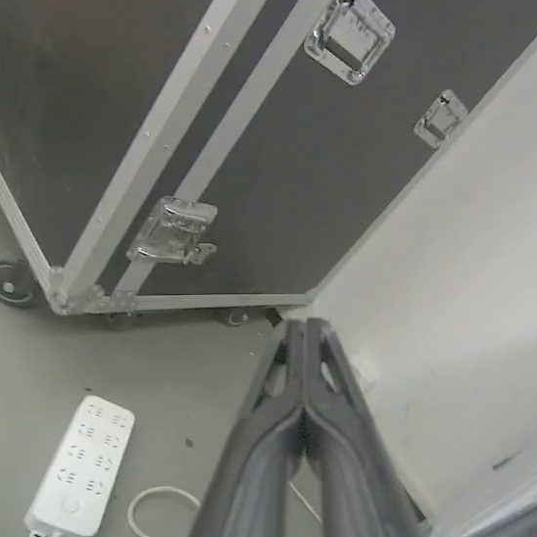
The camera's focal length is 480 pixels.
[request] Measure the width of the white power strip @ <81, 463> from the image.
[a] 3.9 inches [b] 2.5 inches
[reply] [a]
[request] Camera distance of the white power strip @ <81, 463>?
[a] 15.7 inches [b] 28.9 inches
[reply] [b]
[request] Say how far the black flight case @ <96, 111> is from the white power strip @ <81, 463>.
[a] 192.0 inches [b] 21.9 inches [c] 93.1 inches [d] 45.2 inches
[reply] [b]
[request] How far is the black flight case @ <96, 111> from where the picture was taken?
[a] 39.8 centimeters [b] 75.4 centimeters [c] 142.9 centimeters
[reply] [b]
